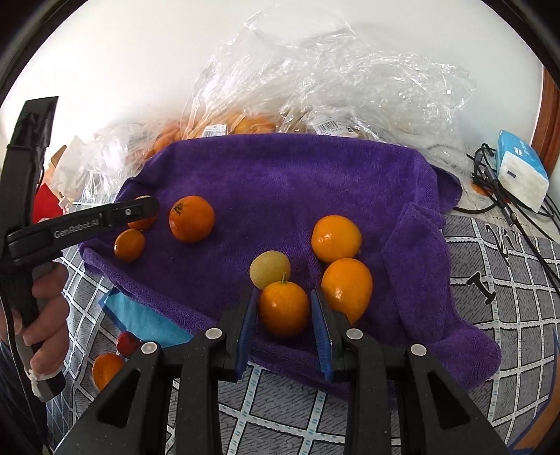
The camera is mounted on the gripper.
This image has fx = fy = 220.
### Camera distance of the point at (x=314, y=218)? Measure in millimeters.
That's 178 mm.

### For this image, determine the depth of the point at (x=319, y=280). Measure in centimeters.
Looks like 14.1 cm.

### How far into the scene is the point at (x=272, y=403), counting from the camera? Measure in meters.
Looks like 0.103 m.

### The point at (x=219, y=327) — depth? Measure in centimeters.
I'd estimate 8.3 cm.

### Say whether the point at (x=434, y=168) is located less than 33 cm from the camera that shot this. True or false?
true

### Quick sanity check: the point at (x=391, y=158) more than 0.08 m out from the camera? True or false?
true

